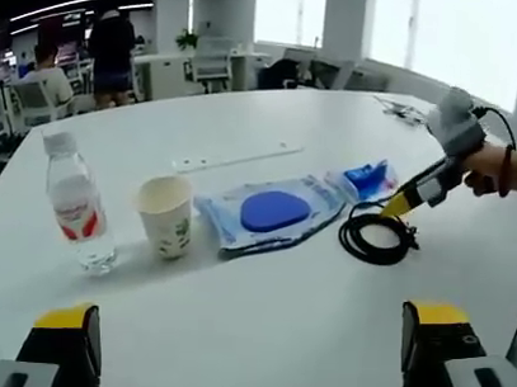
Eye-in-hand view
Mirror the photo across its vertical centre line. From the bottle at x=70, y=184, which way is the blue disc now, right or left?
left

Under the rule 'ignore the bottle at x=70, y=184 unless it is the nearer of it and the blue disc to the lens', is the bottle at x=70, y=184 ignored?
no

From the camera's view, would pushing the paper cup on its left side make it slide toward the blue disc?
yes

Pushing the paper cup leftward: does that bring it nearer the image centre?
no

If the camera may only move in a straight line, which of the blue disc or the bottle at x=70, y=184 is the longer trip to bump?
the blue disc

